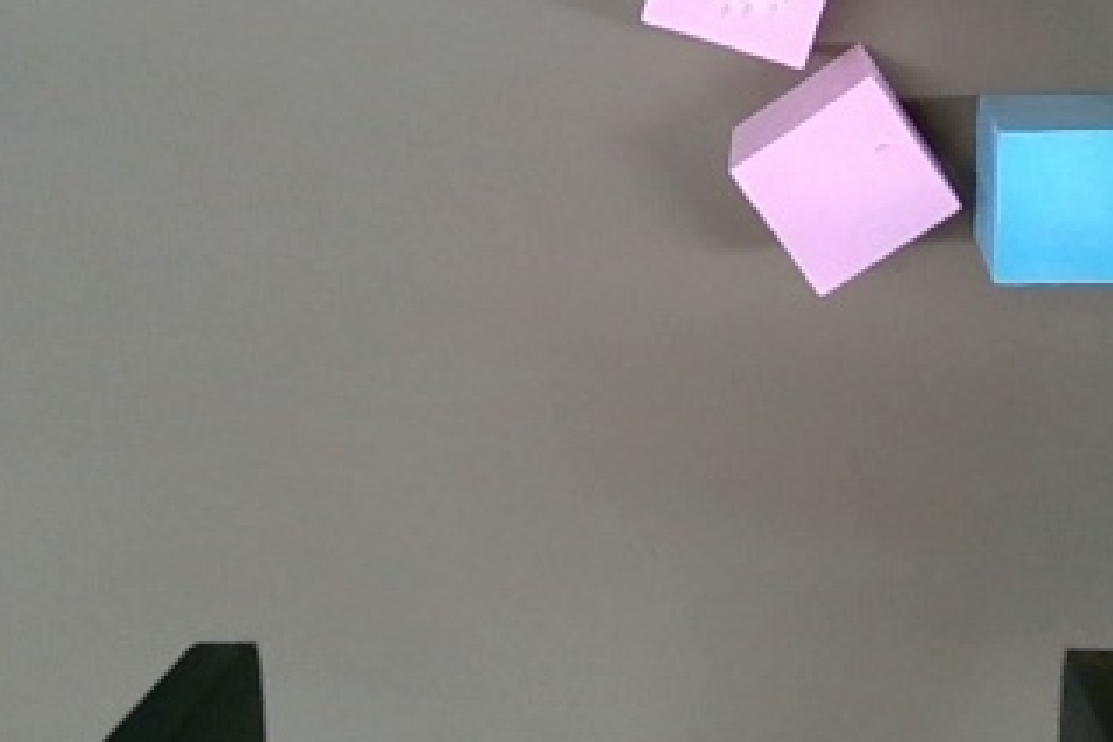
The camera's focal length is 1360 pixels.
Question: How far should the jaws open to grab the pink block at pixel column 831, row 162?
Answer: Approx. 6.3 centimetres.

